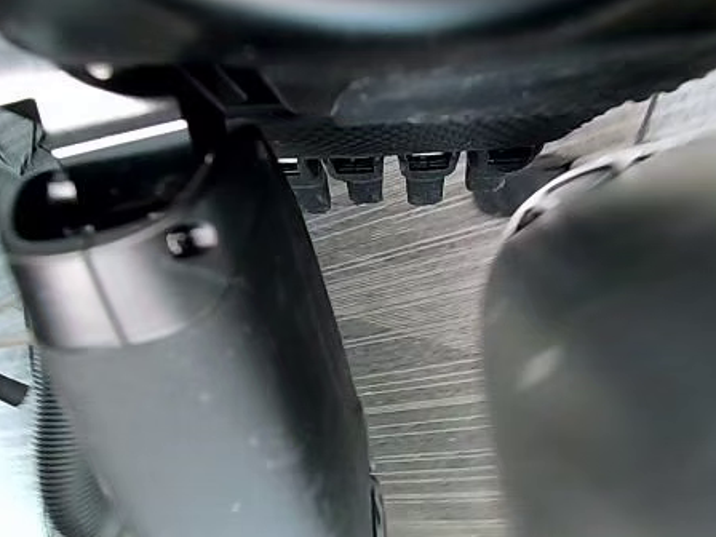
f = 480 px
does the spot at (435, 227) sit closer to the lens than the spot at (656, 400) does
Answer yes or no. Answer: No.
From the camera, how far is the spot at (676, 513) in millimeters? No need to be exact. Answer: 80
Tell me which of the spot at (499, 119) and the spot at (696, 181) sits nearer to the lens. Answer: spot at (499, 119)
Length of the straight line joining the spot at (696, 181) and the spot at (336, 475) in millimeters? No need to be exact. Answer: 137
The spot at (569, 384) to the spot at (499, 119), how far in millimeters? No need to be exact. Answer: 64
